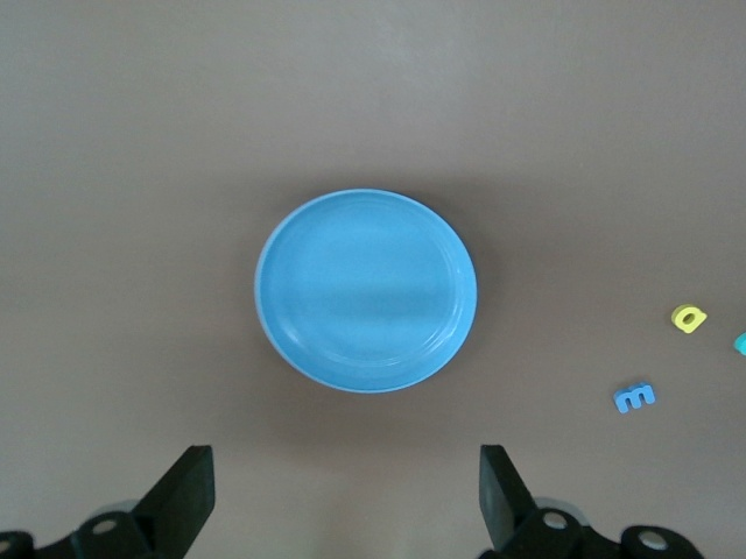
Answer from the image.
Q1. is the gripper right of the small yellow letter located at <688, 317>
A1. no

Q2. Gripper needs to face the blue plate located at <366, 280>. What's the shift across and up/down?
A2. Move 1 millimetre right and 44 millimetres up.

Q3. Tell me the along-axis distance from the gripper's tips to the small yellow letter located at <688, 317>.
A3. Roughly 269 millimetres.

Q4. In the wrist cam view, is the small yellow letter located at <688, 317> up or down from where the gripper points, and by how much?
A4. 7 millimetres up in the wrist view.

Q5. how far forward must the claw go to be level with the blue plate located at <366, 280>
A5. Looks like 260 millimetres.

